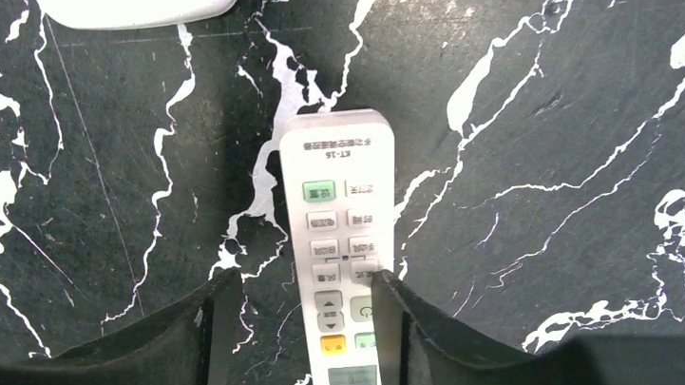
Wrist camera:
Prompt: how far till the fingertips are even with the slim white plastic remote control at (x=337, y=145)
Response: 1.6 centimeters.

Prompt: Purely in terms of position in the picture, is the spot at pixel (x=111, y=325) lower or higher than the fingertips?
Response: Lower.

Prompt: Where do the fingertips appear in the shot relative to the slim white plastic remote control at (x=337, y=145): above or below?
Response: Below.

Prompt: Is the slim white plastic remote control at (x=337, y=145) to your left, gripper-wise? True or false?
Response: False.

